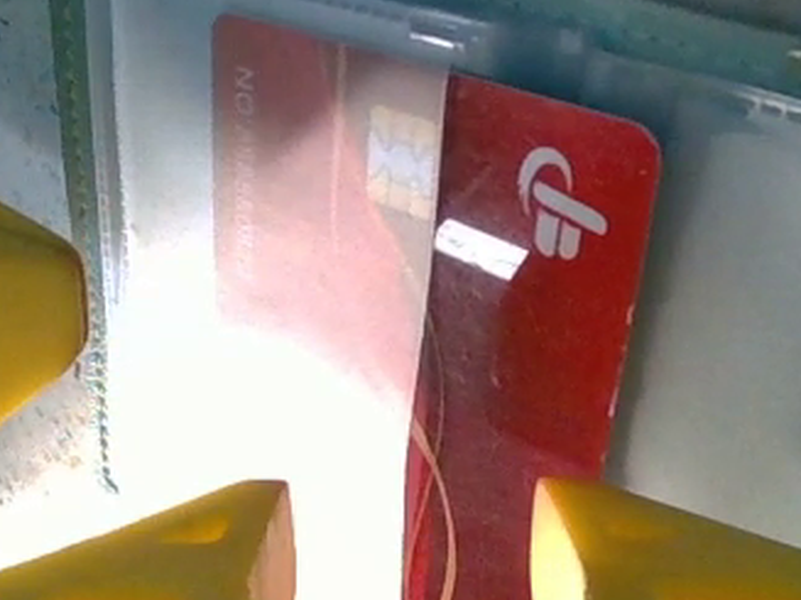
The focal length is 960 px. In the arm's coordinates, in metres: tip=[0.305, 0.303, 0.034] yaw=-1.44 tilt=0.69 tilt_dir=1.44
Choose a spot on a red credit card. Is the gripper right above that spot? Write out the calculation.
Red credit card: at (545, 180)
Going straight down, the gripper lands at: (515, 443)
Gap right in the picture ~ 0.003 m
Gap up in the picture ~ 0.032 m
Picture right, in the arm's axes = (cos(yaw), sin(yaw)) = (cos(-1.44), sin(-1.44)) = (0.130, -0.991)
Picture up, in the arm's axes = (-sin(yaw), cos(yaw)) = (0.991, 0.130)
Move = gap right * picture right + gap up * picture up = 0.003 * (0.130, -0.991) + 0.032 * (0.991, 0.130) = (0.032, 0.001) m
New position = tip + move = (0.305, 0.303) + (0.032, 0.001) = (0.337, 0.304) m
Length of the move = sqrt(0.032**2 + 0.001**2) = 0.032 m
Lined up (within 0.02 m)? 0.032 >= 0.02, so no
